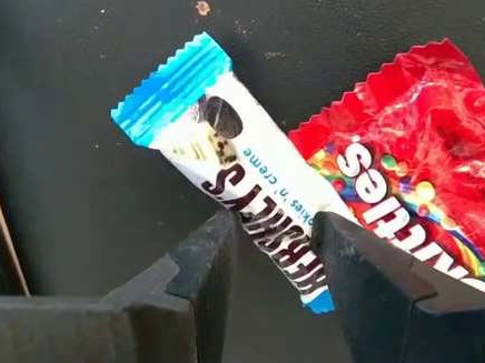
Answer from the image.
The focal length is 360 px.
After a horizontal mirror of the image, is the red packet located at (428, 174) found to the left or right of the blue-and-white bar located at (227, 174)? left
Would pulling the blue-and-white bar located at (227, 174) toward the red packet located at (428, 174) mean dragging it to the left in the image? no
